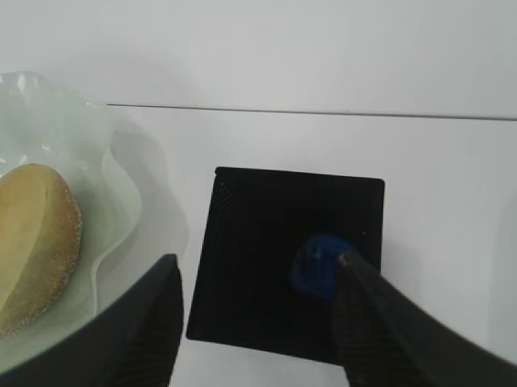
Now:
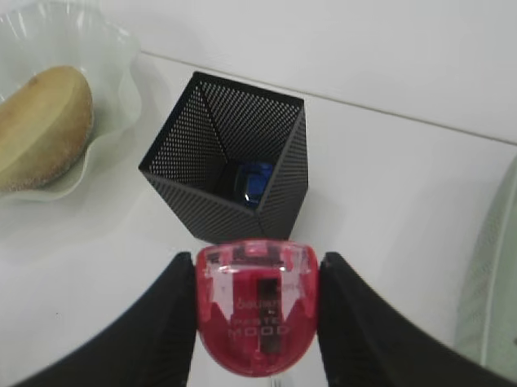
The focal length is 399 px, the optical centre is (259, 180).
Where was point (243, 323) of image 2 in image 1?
out of view
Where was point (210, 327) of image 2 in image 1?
moved
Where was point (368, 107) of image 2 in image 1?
[409, 122]
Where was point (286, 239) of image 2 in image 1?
hidden
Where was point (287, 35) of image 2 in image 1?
[283, 46]
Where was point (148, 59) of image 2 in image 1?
[121, 113]
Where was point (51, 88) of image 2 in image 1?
[20, 201]
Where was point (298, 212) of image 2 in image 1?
hidden
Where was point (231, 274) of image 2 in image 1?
out of view
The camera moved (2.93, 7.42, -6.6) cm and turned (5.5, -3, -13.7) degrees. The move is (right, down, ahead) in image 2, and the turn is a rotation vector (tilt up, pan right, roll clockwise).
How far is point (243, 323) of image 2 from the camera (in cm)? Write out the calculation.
In image 1: out of view, so can't triangulate
Depth by eye ≈ 11.7 cm
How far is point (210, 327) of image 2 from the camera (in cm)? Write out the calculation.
In image 1: it moved, so can't triangulate
Depth by eye ≈ 11.6 cm
